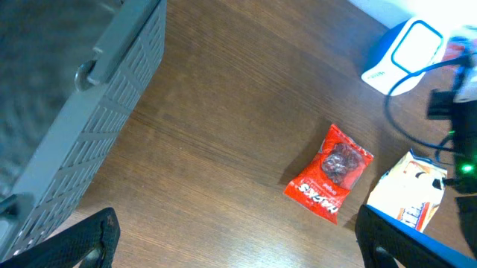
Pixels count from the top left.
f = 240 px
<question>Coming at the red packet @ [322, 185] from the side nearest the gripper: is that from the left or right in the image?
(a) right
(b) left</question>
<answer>b</answer>
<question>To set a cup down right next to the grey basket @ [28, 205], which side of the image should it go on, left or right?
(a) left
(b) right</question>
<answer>a</answer>
